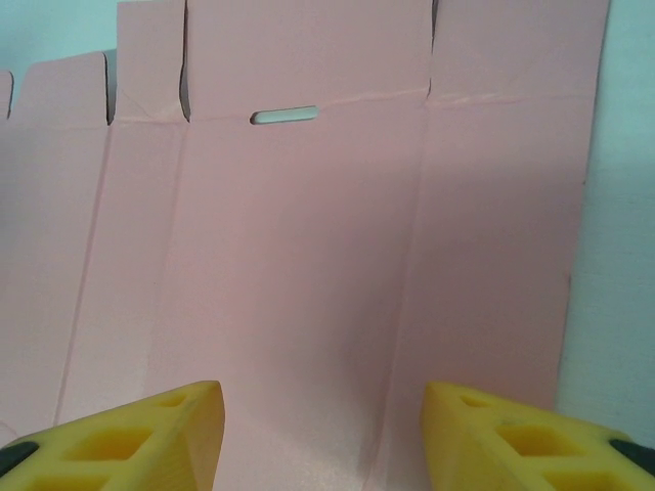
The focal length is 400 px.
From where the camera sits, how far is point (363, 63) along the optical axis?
0.106 metres

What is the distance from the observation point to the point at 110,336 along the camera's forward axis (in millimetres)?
157

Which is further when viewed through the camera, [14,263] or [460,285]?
[14,263]

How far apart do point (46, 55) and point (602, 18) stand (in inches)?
11.89

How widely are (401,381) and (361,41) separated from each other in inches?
3.46

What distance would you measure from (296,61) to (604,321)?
0.103 metres

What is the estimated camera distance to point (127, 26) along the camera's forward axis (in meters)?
0.184

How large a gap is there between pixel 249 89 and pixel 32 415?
183 millimetres

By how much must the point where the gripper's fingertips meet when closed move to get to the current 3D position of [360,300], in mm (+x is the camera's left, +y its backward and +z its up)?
(-7, -3, 22)

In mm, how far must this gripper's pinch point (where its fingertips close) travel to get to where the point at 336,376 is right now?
5

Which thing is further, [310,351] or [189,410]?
[310,351]

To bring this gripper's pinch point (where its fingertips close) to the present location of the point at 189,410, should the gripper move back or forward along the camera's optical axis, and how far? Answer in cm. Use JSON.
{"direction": "back", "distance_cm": 1.9}

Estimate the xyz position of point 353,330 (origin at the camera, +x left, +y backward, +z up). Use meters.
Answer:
(-0.006, -0.096, -0.021)

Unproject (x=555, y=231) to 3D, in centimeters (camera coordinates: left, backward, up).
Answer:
(-4.9, -8.6, 0.3)

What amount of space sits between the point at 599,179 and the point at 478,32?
0.141 feet

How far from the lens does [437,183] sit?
0.302 feet

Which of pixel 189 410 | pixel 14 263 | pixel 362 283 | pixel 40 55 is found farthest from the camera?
pixel 40 55

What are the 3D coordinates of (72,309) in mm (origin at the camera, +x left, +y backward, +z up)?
(113, -173, -28)

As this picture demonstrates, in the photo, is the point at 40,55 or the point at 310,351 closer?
the point at 310,351

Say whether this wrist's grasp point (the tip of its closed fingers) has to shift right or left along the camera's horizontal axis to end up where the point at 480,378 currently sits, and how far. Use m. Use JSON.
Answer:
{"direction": "right", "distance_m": 0.030}

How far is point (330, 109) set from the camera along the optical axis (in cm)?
10.9

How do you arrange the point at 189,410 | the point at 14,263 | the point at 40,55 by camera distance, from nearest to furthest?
the point at 189,410, the point at 14,263, the point at 40,55

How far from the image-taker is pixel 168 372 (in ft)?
0.437

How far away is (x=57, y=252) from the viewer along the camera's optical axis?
0.189 metres

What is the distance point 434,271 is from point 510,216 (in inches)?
0.89

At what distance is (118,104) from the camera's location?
17.3 cm

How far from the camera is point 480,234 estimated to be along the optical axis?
8.7cm
